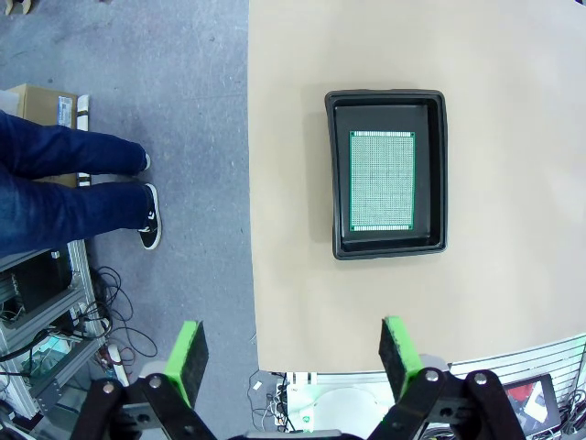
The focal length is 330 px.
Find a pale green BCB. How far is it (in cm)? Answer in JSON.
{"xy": [383, 180], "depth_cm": 38.3}
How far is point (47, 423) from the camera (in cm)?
143.0
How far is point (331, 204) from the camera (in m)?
0.394
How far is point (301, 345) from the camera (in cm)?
44.1
